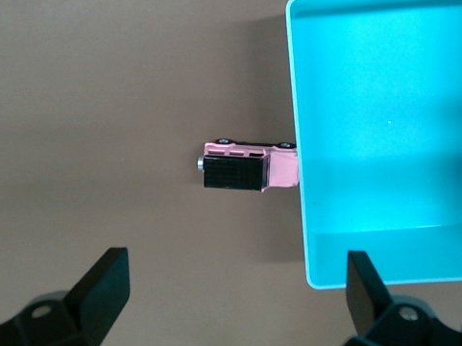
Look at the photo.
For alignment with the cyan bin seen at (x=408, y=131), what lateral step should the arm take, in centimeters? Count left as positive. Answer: -18.0
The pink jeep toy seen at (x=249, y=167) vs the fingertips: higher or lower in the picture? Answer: higher
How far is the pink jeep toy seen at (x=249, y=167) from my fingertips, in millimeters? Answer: 261
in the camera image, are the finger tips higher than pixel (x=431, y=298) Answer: yes
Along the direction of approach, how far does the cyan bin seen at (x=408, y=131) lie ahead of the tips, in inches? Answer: 10.6
